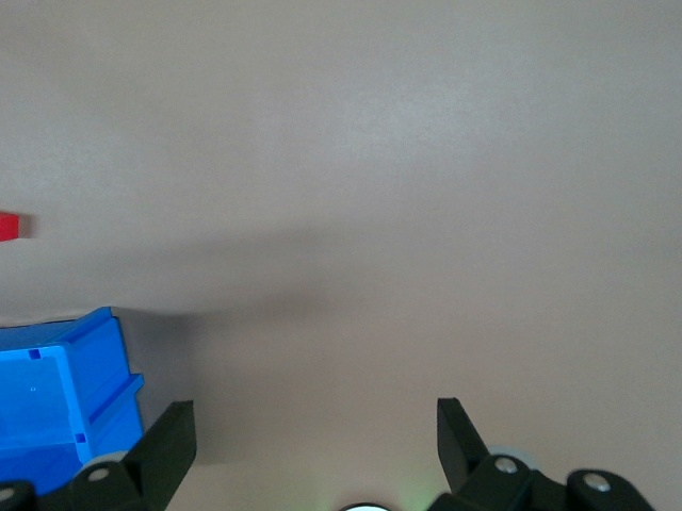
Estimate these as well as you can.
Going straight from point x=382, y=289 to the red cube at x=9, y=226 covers 547mm.
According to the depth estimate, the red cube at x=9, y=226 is 587mm from the camera.
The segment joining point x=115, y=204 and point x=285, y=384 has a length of 371mm.
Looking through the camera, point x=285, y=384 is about 652mm away.
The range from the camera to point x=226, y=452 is 679mm.
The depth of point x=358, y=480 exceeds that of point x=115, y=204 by 90mm.
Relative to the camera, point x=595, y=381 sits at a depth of 646mm.
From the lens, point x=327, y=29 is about 545mm away.
